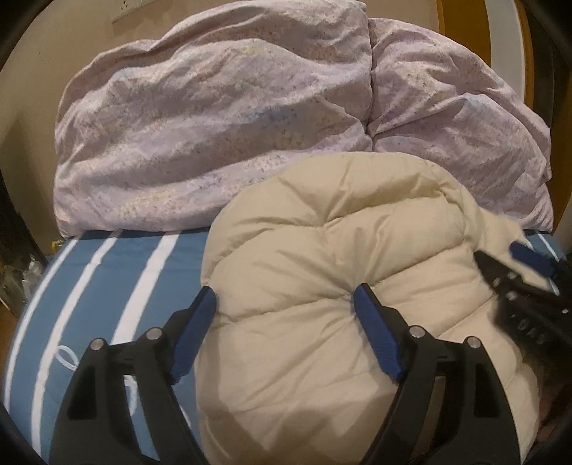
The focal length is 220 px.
Find the distance between pixel <236, 187> and the camera.
Answer:
26 centimetres
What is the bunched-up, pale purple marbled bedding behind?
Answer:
The puffy cream fabric item
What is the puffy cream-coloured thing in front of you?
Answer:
A padded fabric item, possibly a jacket
Give the range difference of the striped bed at pixel <107, 272> relative to pixel <430, 239>.
Answer:
12 centimetres
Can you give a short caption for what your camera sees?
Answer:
Robot grippers at a puffy cream fabric item on a striped bed
How far off is the cream quilted puffer jacket at pixel <340, 286> from whoever took this picture?
Answer:
11 centimetres
I'm trying to tell which is farther from the camera, pixel <344, 91> or pixel <240, 366>.
Answer:
Pixel <344, 91>
